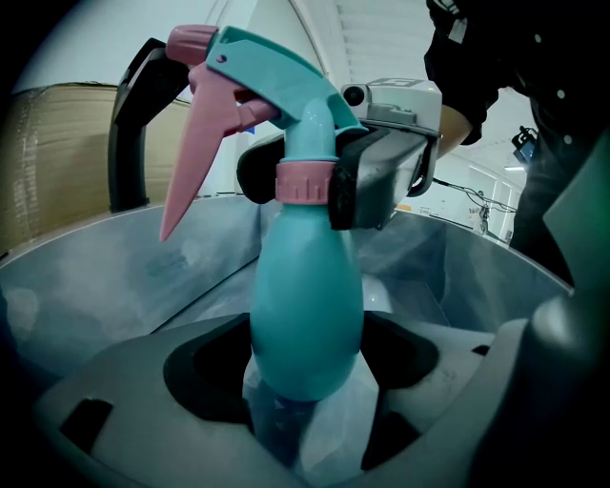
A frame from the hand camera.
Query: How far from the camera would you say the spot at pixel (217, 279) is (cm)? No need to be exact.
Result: The spot at pixel (217, 279) sits about 21 cm away.
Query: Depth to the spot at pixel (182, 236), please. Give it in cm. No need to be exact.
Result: Its depth is about 15 cm.
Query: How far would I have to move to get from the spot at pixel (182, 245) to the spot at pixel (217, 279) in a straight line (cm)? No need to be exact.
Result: Somewhere around 9 cm.
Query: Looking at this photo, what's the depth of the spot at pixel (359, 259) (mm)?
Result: Approximately 271 mm.
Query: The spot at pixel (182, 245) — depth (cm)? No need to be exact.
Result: Roughly 15 cm.
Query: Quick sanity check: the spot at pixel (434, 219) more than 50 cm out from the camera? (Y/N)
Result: N
